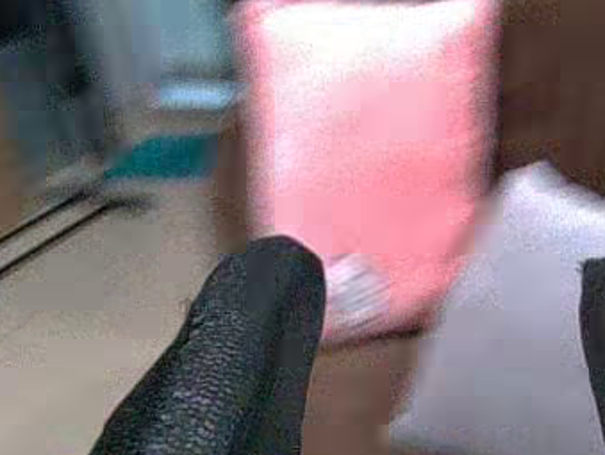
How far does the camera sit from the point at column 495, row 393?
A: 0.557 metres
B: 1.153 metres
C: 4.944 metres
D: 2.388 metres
A

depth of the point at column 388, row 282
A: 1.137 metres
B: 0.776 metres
B

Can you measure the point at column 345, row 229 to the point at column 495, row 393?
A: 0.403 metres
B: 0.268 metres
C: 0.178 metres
B

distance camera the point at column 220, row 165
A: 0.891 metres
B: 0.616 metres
A

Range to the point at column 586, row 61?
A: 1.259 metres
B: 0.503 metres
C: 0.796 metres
C

